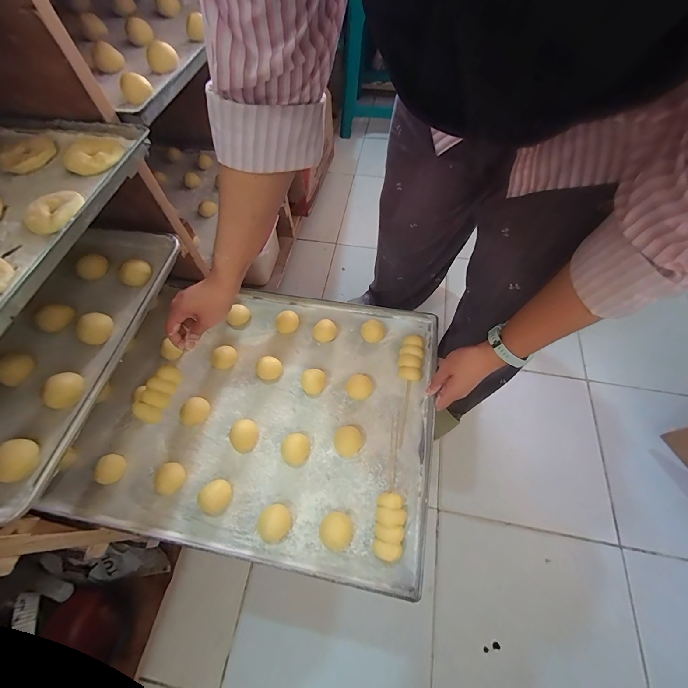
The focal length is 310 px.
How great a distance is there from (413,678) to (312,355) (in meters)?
0.66

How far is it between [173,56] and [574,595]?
3.994 ft

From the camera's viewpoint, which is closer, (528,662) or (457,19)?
(457,19)

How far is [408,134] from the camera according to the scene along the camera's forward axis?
1.473 feet

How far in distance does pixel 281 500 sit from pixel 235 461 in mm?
91

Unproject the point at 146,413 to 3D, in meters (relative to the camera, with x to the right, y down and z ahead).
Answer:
(-0.252, 0.089, 0.395)

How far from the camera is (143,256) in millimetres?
491

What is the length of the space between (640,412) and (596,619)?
0.52m

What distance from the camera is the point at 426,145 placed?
0.44 metres

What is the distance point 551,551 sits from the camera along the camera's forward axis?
69.2cm

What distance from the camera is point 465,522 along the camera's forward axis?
738 mm

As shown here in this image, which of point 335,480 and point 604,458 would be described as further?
point 604,458

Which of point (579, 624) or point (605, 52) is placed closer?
point (605, 52)

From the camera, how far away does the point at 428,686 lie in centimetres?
59.4

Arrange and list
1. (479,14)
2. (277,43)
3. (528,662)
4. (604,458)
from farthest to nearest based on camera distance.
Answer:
1. (604,458)
2. (528,662)
3. (277,43)
4. (479,14)

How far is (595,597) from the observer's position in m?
0.65

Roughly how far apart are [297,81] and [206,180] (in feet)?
1.98

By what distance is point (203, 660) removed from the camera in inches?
24.03

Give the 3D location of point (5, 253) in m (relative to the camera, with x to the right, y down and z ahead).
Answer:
(-0.313, -0.083, 0.285)

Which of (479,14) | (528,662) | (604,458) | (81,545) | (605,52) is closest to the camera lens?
(605,52)

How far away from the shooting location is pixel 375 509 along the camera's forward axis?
0.42m

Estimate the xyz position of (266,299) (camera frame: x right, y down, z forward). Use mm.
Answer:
(-151, -87, 602)

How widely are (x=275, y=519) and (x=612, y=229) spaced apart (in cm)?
50.0
